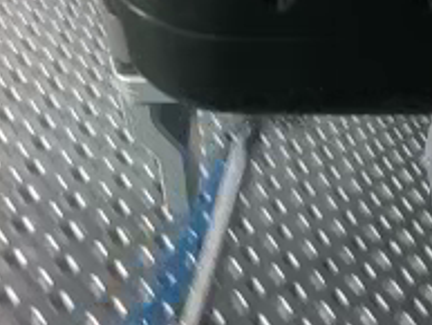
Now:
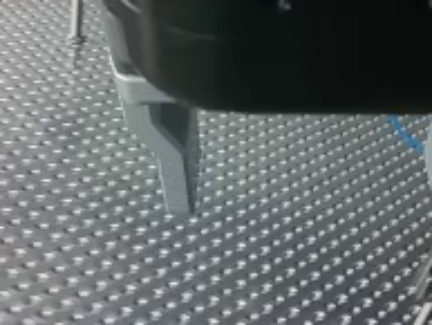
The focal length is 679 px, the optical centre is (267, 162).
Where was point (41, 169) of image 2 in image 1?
out of view
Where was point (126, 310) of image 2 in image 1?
out of view
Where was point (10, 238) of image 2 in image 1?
out of view
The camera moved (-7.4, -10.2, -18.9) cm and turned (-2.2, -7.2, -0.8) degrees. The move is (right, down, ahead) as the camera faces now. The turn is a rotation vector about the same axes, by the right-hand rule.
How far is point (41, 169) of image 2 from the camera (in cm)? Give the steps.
Same point in image 1: out of view, so can't triangulate
Depth ≈ 56.1 cm
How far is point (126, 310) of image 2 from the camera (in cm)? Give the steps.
Same point in image 1: out of view, so can't triangulate
Depth ≈ 47.1 cm
